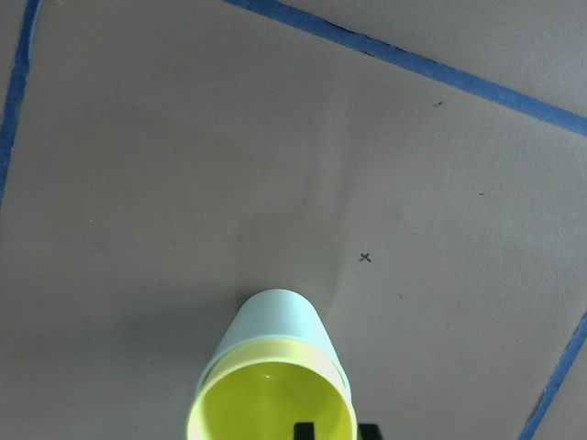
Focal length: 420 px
In this picture, how far from the camera is the spot at pixel (x=94, y=222)? Approx. 10.7 inches
Am I right that the spot at pixel (x=255, y=426) is closer to the camera than the spot at pixel (x=343, y=269), or not? Yes
Is distance camera to the spot at pixel (x=106, y=15) smaller than 20 inches? Yes
Let me know whether the spot at pixel (x=27, y=209) is farther from the camera than 20 inches. No
What is the direct line distance between the spot at pixel (x=80, y=175) and the spot at pixel (x=253, y=222)? Approx. 4.4 inches
depth from camera for the spot at pixel (x=253, y=222) Approx. 10.8 inches
how far away is the spot at pixel (x=80, y=175) from the camera in this shot Approx. 10.4 inches
Distance, the spot at pixel (x=255, y=426) to the spot at pixel (x=94, y=222)? Approx. 6.2 inches
